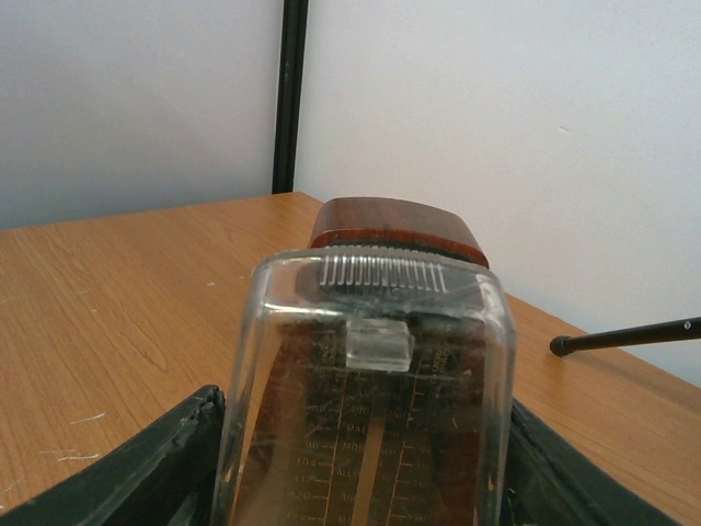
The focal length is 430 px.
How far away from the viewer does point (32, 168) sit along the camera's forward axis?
546 millimetres

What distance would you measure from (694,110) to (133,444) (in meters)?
0.470

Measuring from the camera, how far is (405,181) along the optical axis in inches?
23.85

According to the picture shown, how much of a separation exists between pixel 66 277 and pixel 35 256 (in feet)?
0.200

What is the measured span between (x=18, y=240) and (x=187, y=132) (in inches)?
11.43

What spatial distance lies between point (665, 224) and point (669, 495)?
236mm

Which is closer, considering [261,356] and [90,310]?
[261,356]

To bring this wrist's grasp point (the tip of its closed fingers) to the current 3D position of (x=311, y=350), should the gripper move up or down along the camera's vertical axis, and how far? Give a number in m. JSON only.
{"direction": "up", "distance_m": 0.019}

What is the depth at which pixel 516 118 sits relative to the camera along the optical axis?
18.67 inches

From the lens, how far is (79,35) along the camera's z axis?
52.6cm

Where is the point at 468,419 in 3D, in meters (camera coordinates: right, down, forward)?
(0.019, 0.025, 0.068)

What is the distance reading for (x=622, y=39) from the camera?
1.280 feet

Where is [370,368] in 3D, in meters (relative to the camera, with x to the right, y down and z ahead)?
(0.003, 0.016, 0.066)

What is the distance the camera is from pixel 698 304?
38.9 cm

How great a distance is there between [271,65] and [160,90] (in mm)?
192

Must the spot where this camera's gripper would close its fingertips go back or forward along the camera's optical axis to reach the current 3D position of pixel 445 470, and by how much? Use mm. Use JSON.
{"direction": "back", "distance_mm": 27}

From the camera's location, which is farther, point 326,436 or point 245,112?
point 245,112

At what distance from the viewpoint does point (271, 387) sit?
0.217ft

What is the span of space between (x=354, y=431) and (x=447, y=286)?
0.089ft

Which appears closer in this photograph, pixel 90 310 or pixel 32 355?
pixel 32 355

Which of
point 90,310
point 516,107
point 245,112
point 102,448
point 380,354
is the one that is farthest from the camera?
point 245,112

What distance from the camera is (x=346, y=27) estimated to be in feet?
2.059

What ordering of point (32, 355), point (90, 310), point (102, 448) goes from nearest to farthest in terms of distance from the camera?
1. point (102, 448)
2. point (32, 355)
3. point (90, 310)

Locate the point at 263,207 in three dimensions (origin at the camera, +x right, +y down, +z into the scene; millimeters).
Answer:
(-134, -82, 665)

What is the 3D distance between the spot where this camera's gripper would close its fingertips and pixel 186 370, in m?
0.264

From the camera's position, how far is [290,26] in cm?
69.2

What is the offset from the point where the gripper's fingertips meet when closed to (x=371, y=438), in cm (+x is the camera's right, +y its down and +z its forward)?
(0.2, -0.5, -2.8)
